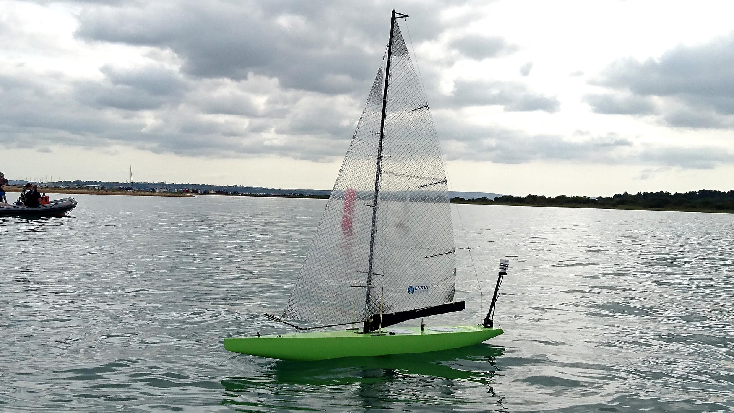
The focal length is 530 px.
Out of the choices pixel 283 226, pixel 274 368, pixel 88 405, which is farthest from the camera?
pixel 283 226

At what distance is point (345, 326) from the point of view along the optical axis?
60.6 feet

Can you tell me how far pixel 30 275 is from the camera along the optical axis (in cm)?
2614

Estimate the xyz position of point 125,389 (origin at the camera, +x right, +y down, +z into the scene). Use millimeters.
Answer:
(-5410, 4097, 11953)

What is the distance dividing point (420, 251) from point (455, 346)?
3032 mm

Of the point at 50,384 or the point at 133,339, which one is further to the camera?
the point at 133,339

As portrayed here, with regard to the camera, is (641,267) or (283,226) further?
(283,226)

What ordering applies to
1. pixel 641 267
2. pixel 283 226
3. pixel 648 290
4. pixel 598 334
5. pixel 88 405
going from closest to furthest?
pixel 88 405 → pixel 598 334 → pixel 648 290 → pixel 641 267 → pixel 283 226

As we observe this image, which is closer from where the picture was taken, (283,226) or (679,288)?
(679,288)

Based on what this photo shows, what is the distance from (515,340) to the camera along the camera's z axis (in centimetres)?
1775

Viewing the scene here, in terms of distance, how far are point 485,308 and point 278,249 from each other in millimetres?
22836

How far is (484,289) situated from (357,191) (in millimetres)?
14660

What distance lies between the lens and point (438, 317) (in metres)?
20.9

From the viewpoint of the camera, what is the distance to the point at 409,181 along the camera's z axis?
1487cm

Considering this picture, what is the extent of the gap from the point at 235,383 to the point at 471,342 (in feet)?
23.1

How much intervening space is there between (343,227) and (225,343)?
4.31 meters

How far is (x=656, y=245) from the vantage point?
193 ft

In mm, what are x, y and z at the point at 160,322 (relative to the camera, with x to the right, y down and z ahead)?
(-7013, 3932, 18109)

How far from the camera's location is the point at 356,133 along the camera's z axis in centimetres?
1450

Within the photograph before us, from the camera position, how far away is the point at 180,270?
29797 mm

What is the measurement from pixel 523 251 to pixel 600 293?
806 inches

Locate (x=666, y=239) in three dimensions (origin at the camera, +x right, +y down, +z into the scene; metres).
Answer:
(38.77, 4.33, 68.94)

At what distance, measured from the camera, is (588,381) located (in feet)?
45.4
